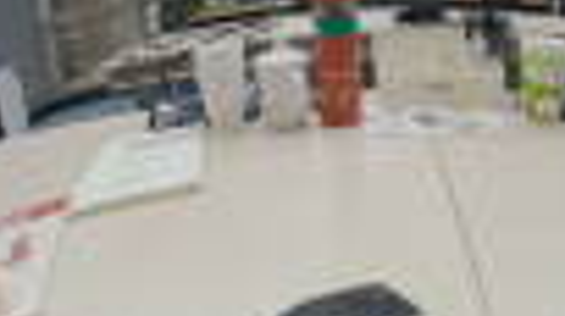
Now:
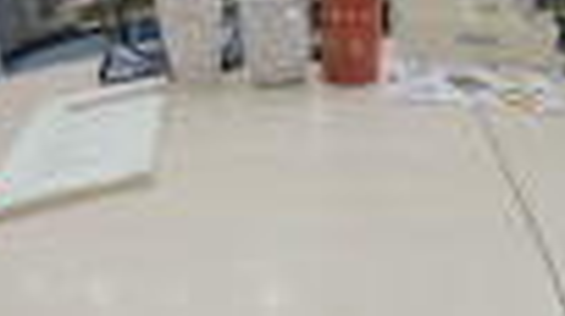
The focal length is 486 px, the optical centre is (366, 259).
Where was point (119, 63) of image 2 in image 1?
[164, 115]
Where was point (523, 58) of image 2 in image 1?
[478, 97]
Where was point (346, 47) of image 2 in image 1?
[335, 99]
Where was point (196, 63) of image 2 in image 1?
[226, 114]
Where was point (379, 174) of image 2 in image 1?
[354, 179]
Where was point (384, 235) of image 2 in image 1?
[352, 211]
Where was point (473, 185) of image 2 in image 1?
[417, 183]
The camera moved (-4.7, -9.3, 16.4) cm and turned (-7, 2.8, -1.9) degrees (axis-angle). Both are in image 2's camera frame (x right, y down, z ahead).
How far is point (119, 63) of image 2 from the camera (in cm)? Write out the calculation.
In image 1: (164, 115)
Lens distortion: too large to triangulate
Depth ≈ 55.1 cm
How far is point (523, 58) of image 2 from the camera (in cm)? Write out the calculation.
In image 1: (478, 97)
Lens distortion: too large to triangulate
Depth ≈ 58.4 cm
